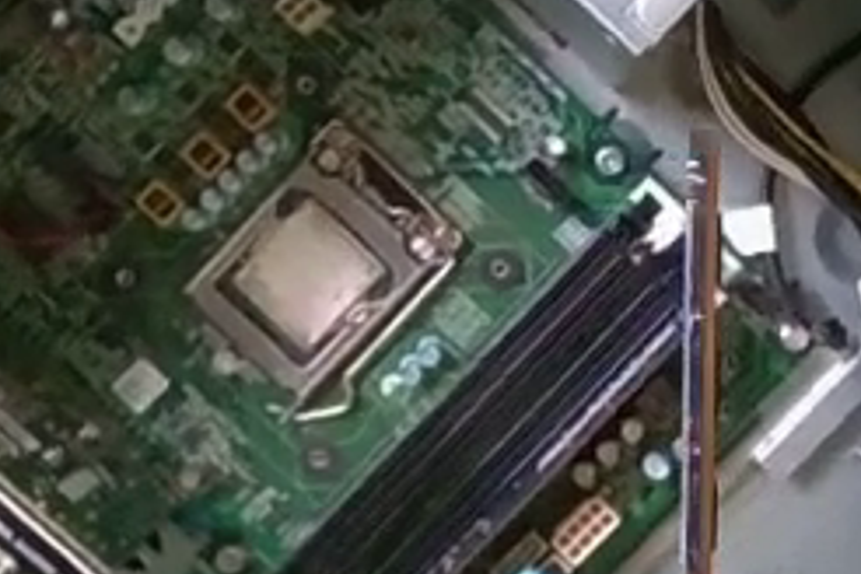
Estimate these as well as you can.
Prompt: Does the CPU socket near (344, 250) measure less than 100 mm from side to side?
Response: yes

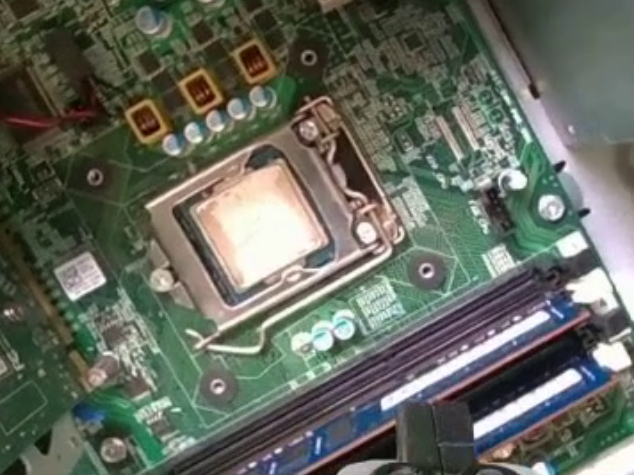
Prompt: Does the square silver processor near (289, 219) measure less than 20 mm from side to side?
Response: no

